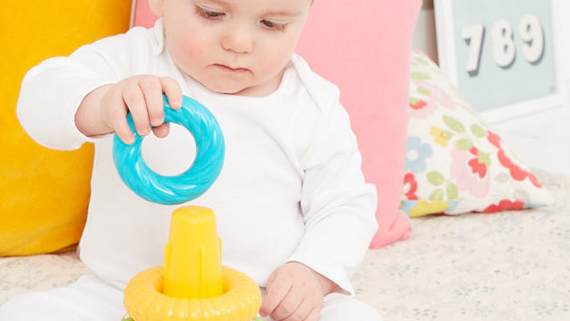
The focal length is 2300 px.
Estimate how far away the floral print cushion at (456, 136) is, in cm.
231.6
